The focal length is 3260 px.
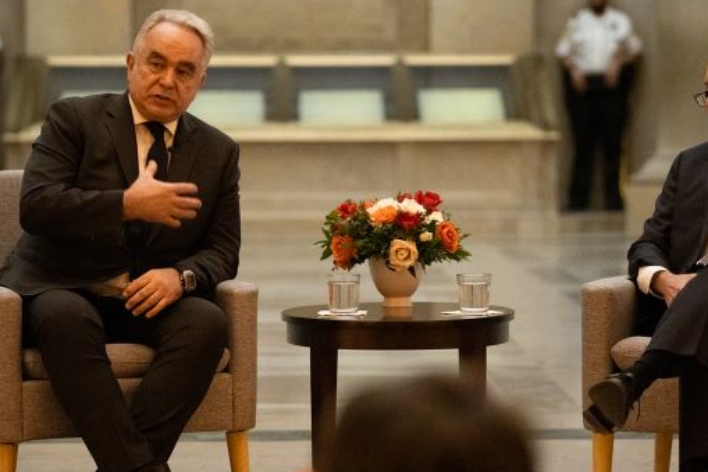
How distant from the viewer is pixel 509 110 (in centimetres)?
2495

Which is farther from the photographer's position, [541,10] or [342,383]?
[541,10]

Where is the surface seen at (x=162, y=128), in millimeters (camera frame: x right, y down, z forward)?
(-514, -287, 8737)

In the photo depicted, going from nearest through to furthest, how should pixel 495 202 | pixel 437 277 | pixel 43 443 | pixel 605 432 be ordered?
pixel 605 432, pixel 43 443, pixel 437 277, pixel 495 202

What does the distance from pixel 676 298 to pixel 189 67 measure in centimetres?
144

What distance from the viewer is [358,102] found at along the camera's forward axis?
24.8 m

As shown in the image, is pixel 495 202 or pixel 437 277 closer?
pixel 437 277

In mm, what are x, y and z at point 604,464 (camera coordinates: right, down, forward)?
(650, 593, 8480)

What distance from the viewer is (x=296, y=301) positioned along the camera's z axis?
16.4 metres

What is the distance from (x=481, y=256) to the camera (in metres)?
20.2

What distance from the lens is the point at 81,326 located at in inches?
315

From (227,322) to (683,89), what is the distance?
600 inches

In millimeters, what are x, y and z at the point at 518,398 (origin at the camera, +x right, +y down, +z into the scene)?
(575, 570, 11425)

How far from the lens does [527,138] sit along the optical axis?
2365 cm

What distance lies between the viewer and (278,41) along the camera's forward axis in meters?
27.1

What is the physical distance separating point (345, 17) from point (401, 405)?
24.5 meters

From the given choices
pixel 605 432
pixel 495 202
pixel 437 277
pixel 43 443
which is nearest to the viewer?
pixel 605 432

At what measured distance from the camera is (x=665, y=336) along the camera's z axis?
8062 millimetres

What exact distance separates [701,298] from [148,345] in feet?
4.65

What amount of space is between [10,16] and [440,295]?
10.6 m

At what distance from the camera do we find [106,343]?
27.7 feet

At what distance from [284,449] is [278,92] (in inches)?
579

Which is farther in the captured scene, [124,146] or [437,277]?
[437,277]
